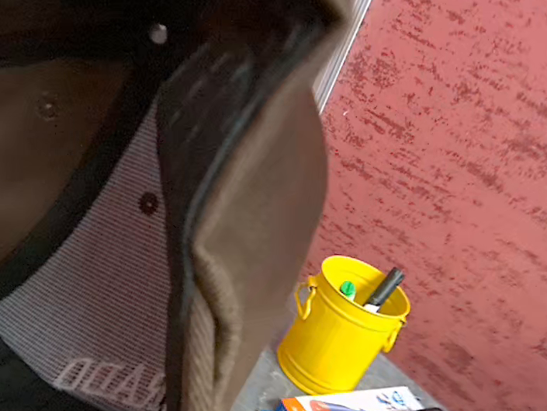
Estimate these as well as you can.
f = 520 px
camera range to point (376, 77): 73.4 centimeters
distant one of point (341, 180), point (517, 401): point (341, 180)
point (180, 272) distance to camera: 7.2 centimeters
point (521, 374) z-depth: 64.4 centimeters
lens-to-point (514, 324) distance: 64.7 centimeters
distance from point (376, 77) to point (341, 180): 13.0 centimeters
